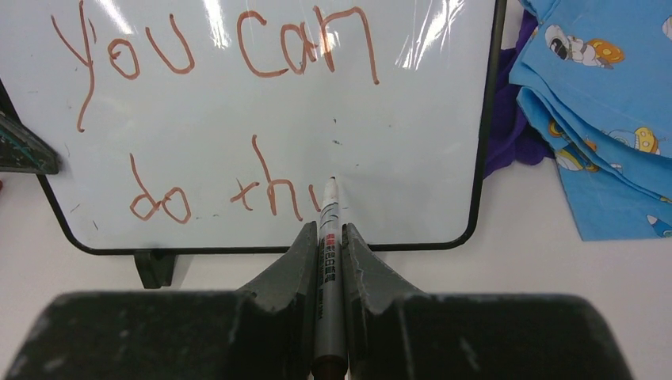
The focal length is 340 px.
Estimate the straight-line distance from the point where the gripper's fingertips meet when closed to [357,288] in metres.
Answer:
0.07

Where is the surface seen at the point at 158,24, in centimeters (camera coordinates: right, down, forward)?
(-10.0, -9.5, 19.3)

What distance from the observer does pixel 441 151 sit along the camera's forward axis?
223mm

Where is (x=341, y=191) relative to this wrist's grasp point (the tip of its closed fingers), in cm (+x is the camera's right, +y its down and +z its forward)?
(0.7, -1.7, 8.6)

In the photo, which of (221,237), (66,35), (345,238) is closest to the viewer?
(345,238)

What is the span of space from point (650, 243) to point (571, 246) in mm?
62

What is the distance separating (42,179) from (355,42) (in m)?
0.23

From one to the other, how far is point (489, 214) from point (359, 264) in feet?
0.74

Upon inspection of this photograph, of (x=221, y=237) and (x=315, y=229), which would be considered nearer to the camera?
(x=315, y=229)

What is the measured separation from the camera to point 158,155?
228mm

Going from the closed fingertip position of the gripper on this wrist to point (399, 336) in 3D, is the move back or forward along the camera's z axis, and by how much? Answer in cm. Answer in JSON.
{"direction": "back", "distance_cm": 11.4}

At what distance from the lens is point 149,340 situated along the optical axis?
3.1 cm

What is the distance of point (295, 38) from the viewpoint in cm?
19.5

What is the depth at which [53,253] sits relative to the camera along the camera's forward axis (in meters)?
0.28

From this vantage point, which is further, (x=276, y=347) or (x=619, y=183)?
(x=619, y=183)

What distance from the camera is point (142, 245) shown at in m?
0.26

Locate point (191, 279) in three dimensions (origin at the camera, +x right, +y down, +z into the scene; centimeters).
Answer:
(-11.3, 7.0, 26.9)

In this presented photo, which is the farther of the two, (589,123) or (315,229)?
(589,123)

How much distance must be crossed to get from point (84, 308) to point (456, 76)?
0.21m

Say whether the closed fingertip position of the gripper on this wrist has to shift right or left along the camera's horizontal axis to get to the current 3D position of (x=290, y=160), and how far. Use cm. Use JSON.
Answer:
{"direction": "left", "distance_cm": 2.7}

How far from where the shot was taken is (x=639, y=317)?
246 mm

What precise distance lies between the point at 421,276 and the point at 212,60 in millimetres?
209

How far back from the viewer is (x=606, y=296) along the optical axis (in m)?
0.25

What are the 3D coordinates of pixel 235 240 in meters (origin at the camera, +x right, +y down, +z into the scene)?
(-0.073, 0.036, 0.255)

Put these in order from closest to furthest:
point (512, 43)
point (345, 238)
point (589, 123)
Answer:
point (345, 238), point (589, 123), point (512, 43)

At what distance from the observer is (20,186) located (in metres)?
0.31

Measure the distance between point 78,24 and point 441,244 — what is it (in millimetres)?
270
